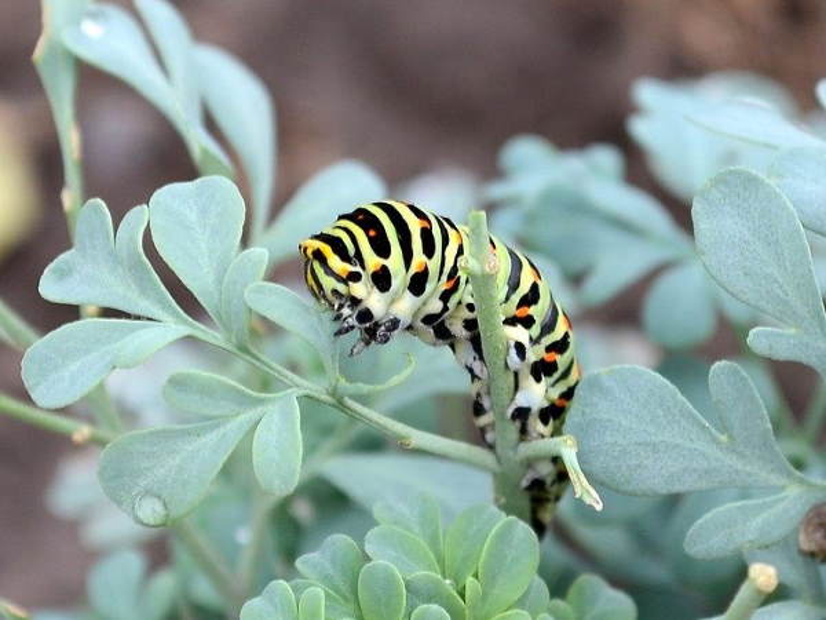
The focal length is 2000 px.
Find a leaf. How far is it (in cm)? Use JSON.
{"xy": [673, 434], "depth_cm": 17.8}
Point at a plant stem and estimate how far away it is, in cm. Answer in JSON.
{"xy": [496, 368], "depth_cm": 17.6}
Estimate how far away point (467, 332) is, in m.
0.20
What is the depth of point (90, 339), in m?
0.17
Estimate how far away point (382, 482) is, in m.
0.23
